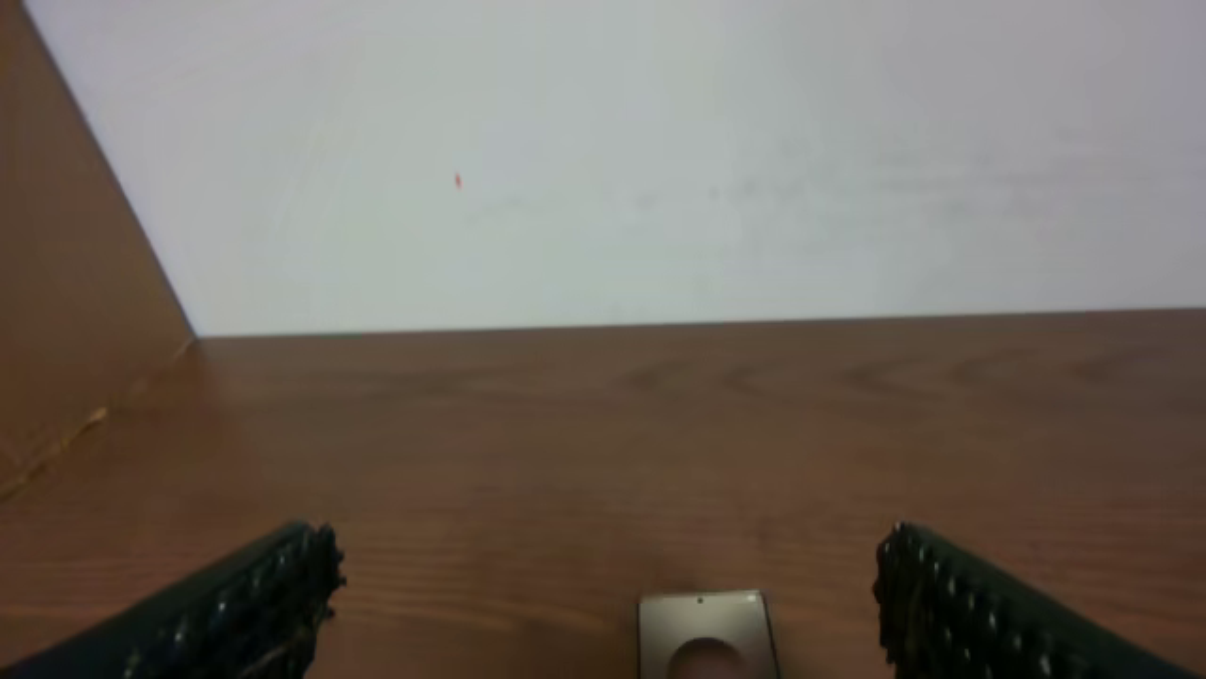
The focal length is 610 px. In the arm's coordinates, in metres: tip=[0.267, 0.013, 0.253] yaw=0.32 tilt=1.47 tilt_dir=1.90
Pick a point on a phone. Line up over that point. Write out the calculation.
Phone: pixel (707, 638)
Going straight down, the gripper lands: below the picture
Error right in the picture ≈ 0.040 m
Error up in the picture ≈ 0.143 m
Picture right, in the arm's axes = (cos(yaw), sin(yaw)) = (cos(0.32), sin(0.32)) = (0.949, 0.315)
Picture up, in the arm's axes = (-sin(yaw), cos(yaw)) = (-0.315, 0.949)
Move = error right × picture right + error up × picture up = 0.040 × (0.949, 0.315) + 0.143 × (-0.315, 0.949) = (-0.007, 0.148) m
Goal = tip + move = (0.267, 0.013) + (-0.007, 0.148) = (0.260, 0.161) m
Length of the move = √((-0.007)² + 0.148²) = 0.148 m
Lined up to begin with (within 0.02 m)? 0.148 ≥ 0.02, so no
